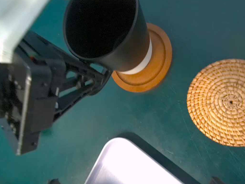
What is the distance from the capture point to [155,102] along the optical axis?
252 millimetres

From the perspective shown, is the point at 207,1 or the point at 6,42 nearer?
the point at 6,42

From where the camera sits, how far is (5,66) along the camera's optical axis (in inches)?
4.13

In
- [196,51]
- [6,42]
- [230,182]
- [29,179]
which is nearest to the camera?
[6,42]

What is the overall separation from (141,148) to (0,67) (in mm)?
206

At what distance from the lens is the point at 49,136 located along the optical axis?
337mm

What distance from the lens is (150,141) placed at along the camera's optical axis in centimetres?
24.7

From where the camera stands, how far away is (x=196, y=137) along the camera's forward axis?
0.22 metres

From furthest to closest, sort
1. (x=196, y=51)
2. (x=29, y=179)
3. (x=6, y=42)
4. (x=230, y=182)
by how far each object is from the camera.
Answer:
(x=29, y=179) → (x=196, y=51) → (x=230, y=182) → (x=6, y=42)

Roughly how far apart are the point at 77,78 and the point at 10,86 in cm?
6.5

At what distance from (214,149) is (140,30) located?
173 mm

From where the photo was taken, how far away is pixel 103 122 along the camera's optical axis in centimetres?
28.8

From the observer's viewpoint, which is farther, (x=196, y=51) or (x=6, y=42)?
(x=196, y=51)

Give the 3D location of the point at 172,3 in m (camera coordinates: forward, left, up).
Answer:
(0.263, -0.083, 0.135)

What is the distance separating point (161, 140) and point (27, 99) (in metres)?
0.19

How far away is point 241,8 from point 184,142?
193 millimetres

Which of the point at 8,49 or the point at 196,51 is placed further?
the point at 196,51

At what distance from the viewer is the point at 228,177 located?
0.20m

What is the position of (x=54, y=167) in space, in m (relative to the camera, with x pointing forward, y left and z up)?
(0.321, 0.131, -0.137)

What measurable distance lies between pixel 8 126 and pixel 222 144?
233 millimetres

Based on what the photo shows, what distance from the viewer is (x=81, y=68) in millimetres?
164

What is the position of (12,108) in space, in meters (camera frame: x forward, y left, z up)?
(0.111, 0.073, -0.010)

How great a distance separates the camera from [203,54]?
9.12 inches
